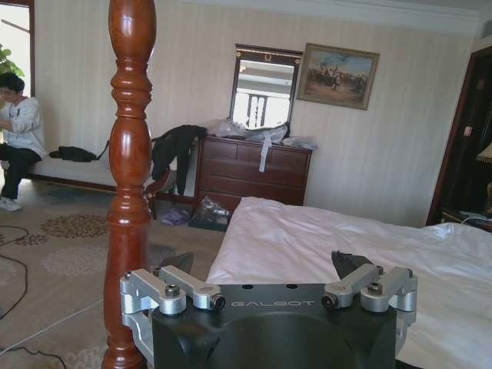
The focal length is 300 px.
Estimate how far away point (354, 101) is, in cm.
345.5
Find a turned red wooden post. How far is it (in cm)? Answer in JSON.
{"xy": [132, 17], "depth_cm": 52.5}
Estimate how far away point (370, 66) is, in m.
3.374
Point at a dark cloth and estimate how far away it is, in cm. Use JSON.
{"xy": [21, 159], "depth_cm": 286.1}
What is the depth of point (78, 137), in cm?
372.5
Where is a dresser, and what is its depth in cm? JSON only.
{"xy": [229, 176], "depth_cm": 321.0}
